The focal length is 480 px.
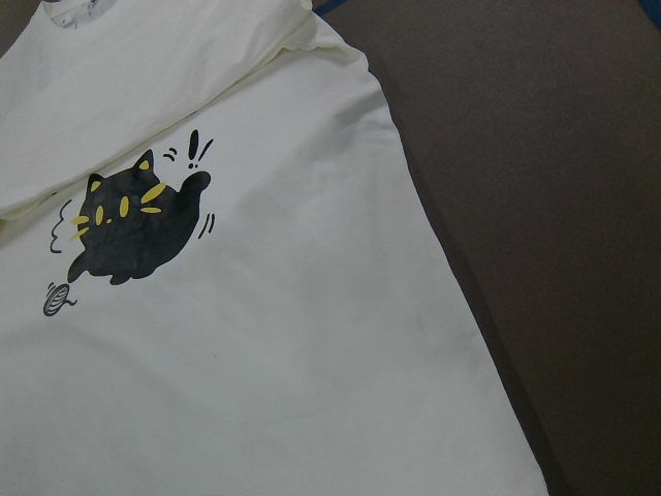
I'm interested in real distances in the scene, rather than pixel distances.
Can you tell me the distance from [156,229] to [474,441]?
11.25 inches

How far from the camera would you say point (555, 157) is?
0.919ft

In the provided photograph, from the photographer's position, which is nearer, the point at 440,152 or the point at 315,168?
the point at 440,152

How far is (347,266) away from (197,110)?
206 mm

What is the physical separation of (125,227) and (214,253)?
0.102m

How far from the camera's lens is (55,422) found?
385 mm

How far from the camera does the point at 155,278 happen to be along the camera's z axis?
38.0cm

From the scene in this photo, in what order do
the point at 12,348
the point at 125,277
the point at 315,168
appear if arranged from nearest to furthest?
the point at 315,168, the point at 125,277, the point at 12,348

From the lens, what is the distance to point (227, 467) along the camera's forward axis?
0.313m

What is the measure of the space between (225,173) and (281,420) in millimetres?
192

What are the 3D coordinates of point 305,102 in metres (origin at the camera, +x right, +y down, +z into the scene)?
(-0.020, -0.110, 0.366)

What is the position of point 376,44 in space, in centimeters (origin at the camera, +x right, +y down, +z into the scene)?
(3.3, -15.0, 35.5)

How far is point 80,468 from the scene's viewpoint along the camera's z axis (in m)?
0.362

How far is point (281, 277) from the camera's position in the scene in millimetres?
333

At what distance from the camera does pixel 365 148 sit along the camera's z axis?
334 mm

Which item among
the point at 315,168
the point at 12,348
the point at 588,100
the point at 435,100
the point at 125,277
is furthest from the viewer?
the point at 12,348

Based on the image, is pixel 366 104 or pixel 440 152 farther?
pixel 366 104

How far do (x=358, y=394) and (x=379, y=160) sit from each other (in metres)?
0.154

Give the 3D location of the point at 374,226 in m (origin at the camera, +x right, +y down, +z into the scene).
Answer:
(0.028, -0.013, 0.315)

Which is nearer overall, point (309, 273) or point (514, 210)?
point (514, 210)

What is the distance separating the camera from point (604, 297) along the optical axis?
0.826 feet

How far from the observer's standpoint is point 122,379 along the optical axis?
0.368 metres
